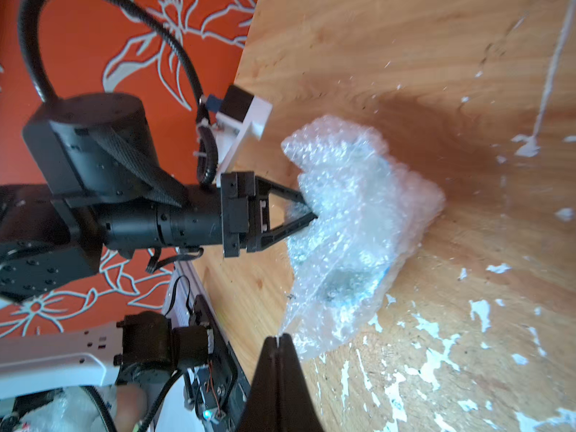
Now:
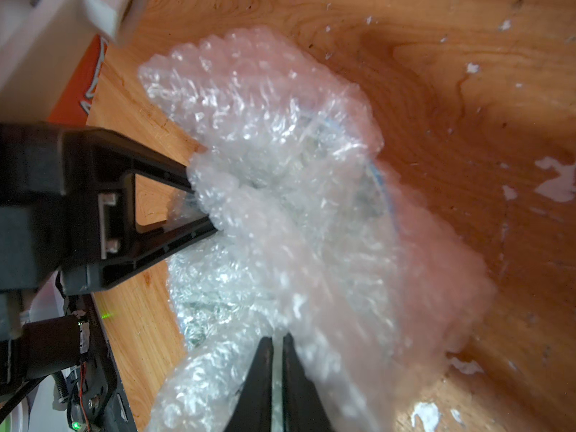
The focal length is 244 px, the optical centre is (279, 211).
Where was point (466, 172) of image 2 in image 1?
[473, 154]
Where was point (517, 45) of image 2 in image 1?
[487, 82]
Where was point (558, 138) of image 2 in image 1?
[521, 123]
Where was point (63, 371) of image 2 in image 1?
[195, 371]
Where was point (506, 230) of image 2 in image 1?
[504, 180]
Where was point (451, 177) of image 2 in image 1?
[465, 160]
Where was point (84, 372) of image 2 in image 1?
[210, 369]
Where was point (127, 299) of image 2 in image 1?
[243, 304]
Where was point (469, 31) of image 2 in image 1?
[459, 81]
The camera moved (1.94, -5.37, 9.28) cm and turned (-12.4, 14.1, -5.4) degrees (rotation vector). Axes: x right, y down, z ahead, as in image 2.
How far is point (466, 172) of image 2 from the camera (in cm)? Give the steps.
In image 1: (473, 154)
Lens distortion: small
With the camera's turn undone = (473, 154) rotated by (12.4, -14.1, 5.4) degrees = (404, 123)
Disparity in x = 404 - 466 = -62 px
Pixels from centre = 404 - 279 = 125 px
Depth = (focal length * move right - pixels from centre * move ahead) / disparity = (244 * 1.94 - 125 * 9.28) / (-62) = (473.36 - 1160) / (-62) = -686.64 / (-62) = 11.1 cm
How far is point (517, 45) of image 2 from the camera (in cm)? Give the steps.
In image 1: (487, 82)
Lens distortion: small, but non-square pixels can throw off triangulation
Depth ~ 10.3 cm
